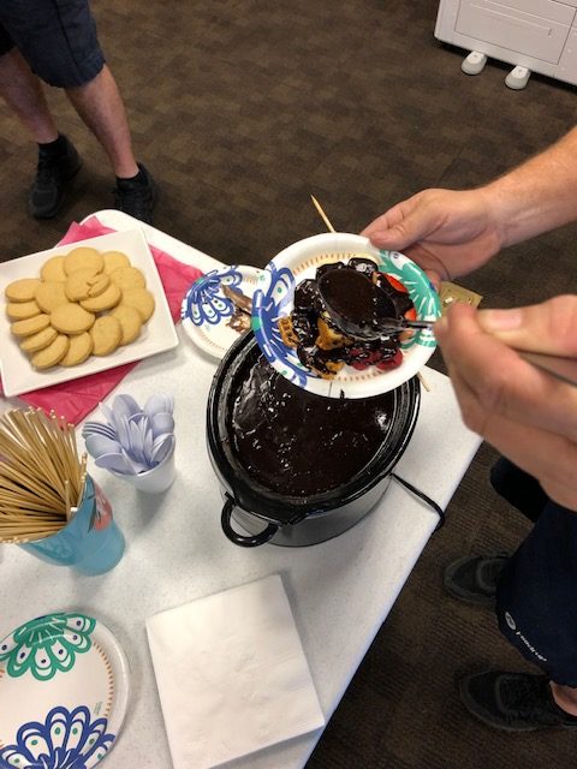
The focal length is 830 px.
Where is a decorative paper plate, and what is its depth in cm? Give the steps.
Location: (305, 268)
Edge pixels: (257, 287), (435, 343)
Size in pixels = √((435 − 257)² + (343 − 287)²) = 187 px
Physical size ≈ 22.0 cm
Distance from the camera = focal length × physical size / size in pixels = 830 × 22.0 / 187 = 97.6 cm
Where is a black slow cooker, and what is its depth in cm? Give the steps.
Location: (320, 449)
Edge pixels: (207, 437), (392, 466)
Size in pixels = √((392 − 207)² + (466 − 437)²) = 187 px
Physical size ≈ 21.1 cm
Distance from the camera = focal length × physical size / size in pixels = 830 × 21.1 / 187 = 93.7 cm
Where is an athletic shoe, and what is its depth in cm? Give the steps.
Location: (53, 180)
Edge pixels: (36, 218), (69, 139)
Size in pixels = √((69 − 36)² + (218 − 139)²) = 86 px
Physical size ≈ 20.5 cm
Distance from the camera = focal length × physical size / size in pixels = 830 × 20.5 / 86 = 197.8 cm
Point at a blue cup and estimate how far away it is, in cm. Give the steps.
Location: (84, 537)
Edge pixels: (48, 562), (111, 512)
Size in pixels = √((111 − 48)² + (562 − 512)²) = 80 px
Physical size ≈ 8.7 cm
Distance from the camera = focal length × physical size / size in pixels = 830 × 8.7 / 80 = 90.3 cm
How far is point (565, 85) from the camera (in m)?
2.32
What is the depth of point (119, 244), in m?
1.23
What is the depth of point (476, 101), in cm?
228.7
